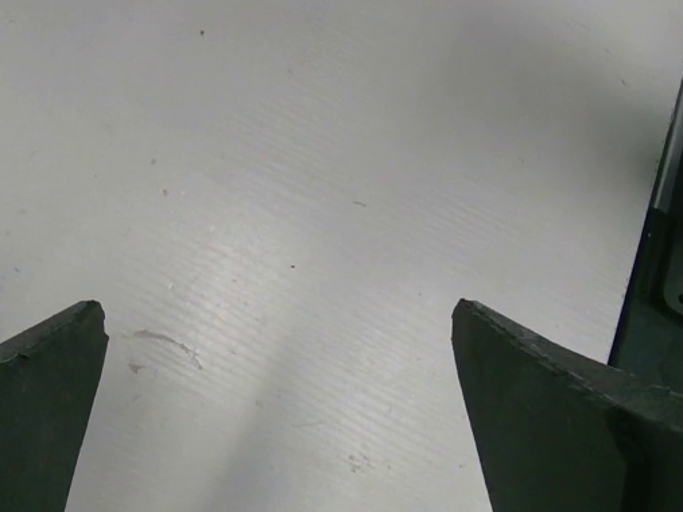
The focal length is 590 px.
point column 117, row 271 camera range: 270 millimetres.
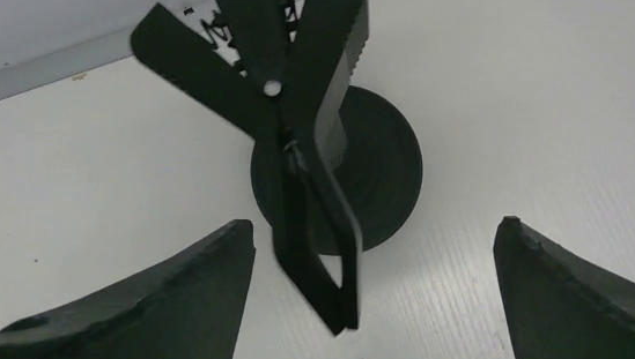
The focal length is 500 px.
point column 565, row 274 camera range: 94 millimetres.
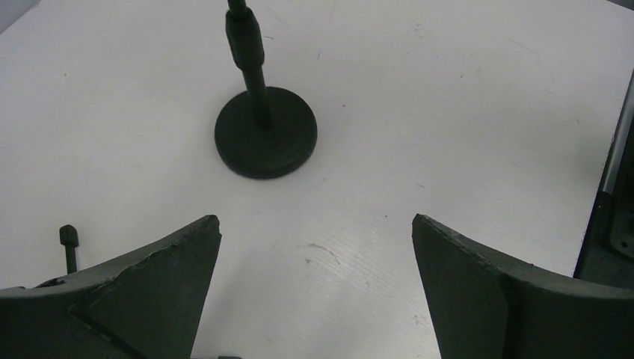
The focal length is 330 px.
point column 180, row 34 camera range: 405 millimetres.
